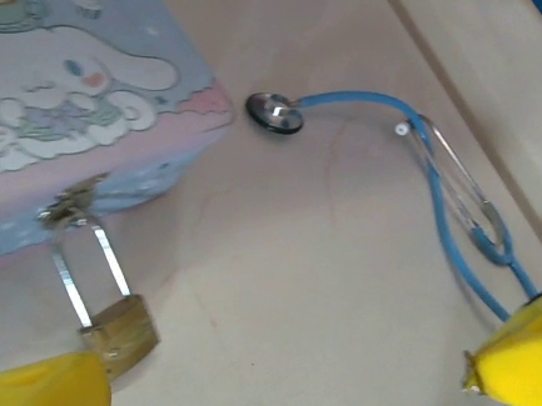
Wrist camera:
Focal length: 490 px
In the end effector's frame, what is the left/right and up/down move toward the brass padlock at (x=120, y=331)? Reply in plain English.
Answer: It's 88 mm to the left and 74 mm down.
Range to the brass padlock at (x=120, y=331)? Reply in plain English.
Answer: Its depth is about 212 mm.
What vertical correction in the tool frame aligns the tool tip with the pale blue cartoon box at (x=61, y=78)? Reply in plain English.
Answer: 30 mm up in the tool frame.
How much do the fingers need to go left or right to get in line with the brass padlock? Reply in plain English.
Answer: From here, 88 mm to the left.
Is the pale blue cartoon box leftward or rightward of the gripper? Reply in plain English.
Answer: From what I can see, left.
